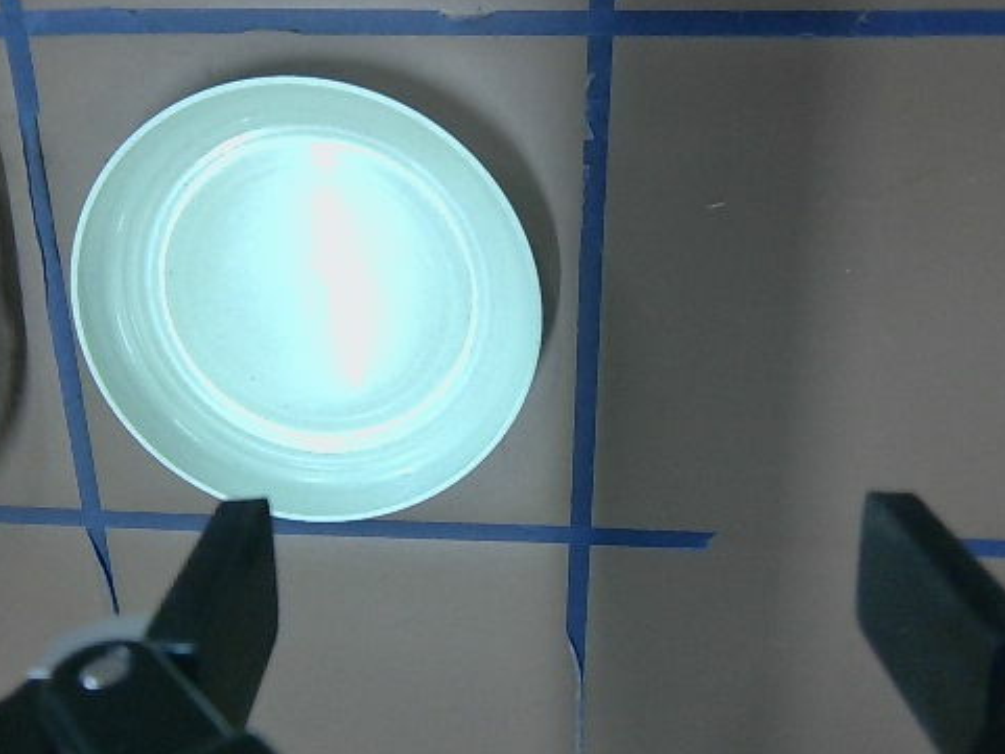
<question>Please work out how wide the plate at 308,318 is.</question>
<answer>Approximately 19.5 cm</answer>
